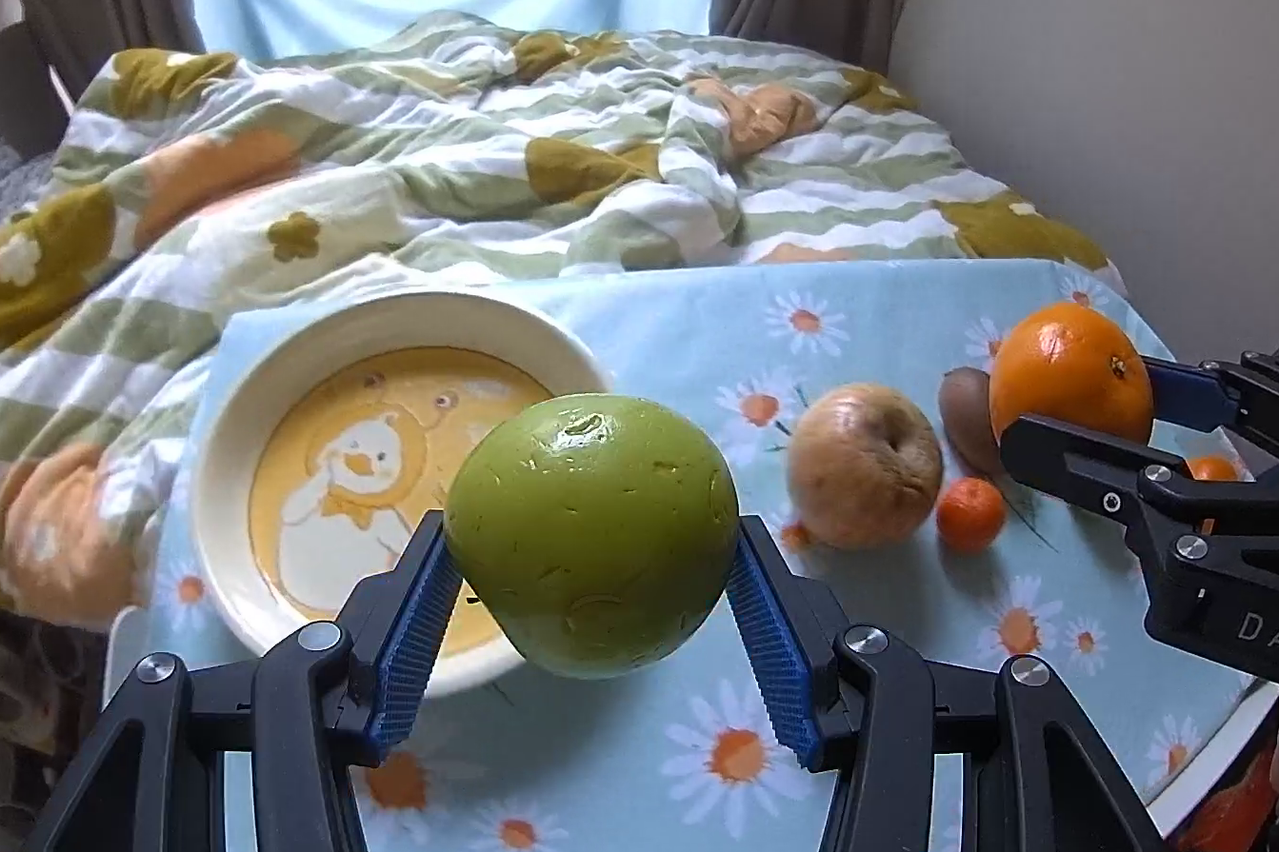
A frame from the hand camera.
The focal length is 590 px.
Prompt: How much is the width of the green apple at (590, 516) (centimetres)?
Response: 4.8

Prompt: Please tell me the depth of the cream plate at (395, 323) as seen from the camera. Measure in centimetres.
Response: 29.4

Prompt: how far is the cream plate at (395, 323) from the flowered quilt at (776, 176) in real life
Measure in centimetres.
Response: 67.6

